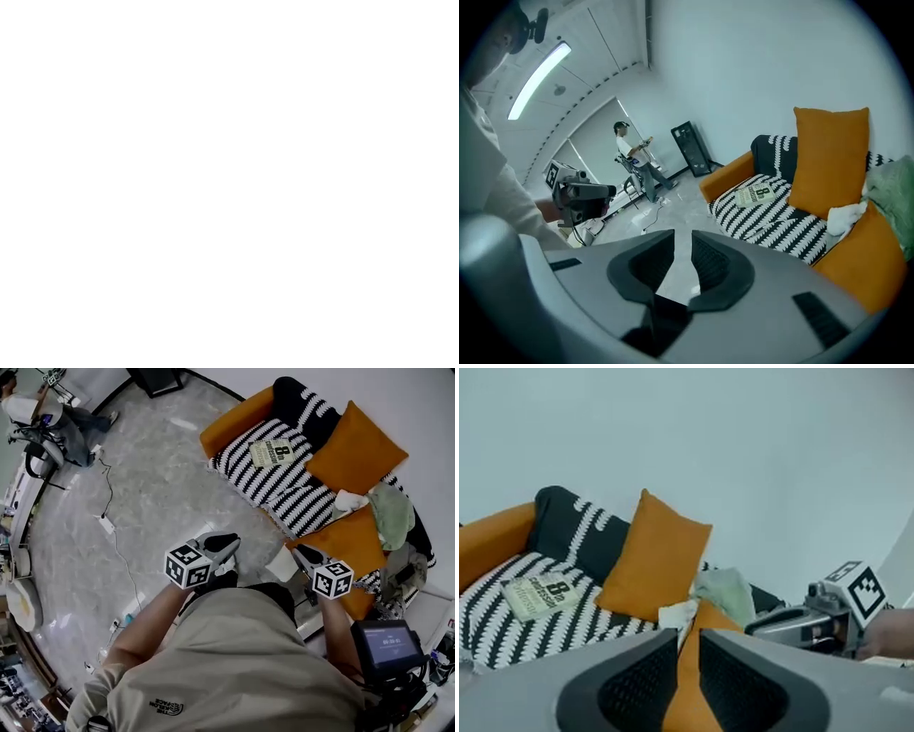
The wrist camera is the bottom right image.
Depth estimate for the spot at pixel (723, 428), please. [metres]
0.831 metres
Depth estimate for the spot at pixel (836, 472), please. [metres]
0.900 metres
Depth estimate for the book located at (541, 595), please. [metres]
0.638 metres
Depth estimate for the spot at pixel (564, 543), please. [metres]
0.892 metres
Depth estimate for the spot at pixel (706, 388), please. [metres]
0.755 metres
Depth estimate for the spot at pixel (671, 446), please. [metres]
0.865 metres
